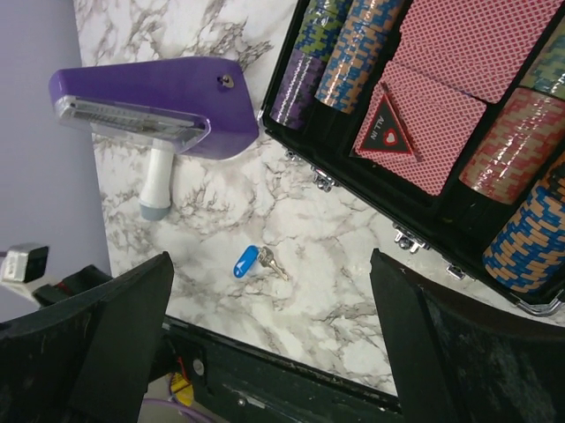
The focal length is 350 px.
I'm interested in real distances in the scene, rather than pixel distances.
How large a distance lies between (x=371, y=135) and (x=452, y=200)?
8.6 centimetres

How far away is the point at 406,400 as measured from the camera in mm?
107

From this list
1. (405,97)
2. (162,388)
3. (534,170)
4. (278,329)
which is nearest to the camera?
(534,170)

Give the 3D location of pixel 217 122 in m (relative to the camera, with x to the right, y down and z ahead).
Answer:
(-0.075, -0.102, 0.384)

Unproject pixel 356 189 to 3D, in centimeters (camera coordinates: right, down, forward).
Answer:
(6.1, -2.1, 29.8)

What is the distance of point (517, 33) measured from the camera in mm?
220

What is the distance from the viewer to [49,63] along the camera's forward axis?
2.399 ft

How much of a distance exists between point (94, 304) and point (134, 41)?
2.041 feet

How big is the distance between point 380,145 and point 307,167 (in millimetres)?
102

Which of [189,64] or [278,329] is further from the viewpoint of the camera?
[278,329]

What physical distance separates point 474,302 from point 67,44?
3.081 ft

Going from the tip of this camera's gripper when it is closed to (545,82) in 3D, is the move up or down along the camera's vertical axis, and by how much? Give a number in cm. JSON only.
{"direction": "up", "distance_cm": 9.7}

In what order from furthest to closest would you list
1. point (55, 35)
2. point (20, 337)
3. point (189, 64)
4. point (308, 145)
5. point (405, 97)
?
point (55, 35) → point (189, 64) → point (308, 145) → point (405, 97) → point (20, 337)

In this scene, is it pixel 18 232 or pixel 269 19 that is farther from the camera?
pixel 18 232

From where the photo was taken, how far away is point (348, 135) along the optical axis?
1.026 ft

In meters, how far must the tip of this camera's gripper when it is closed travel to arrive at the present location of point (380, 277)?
0.046

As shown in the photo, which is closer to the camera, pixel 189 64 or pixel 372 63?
pixel 372 63

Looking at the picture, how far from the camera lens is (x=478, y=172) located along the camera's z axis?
0.230 m

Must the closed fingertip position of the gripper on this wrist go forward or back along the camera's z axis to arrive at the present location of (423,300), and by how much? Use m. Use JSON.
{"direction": "back", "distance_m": 0.056}

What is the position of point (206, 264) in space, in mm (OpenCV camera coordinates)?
(-121, 79, 530)

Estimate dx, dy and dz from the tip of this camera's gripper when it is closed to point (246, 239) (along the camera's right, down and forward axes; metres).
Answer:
(-0.045, 0.015, 0.312)

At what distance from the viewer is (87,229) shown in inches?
30.77

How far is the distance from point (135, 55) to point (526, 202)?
611 mm

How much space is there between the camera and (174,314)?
2.023ft

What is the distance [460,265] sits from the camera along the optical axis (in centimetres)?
24.7

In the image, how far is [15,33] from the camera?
0.691 meters

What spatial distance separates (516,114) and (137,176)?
59.8cm
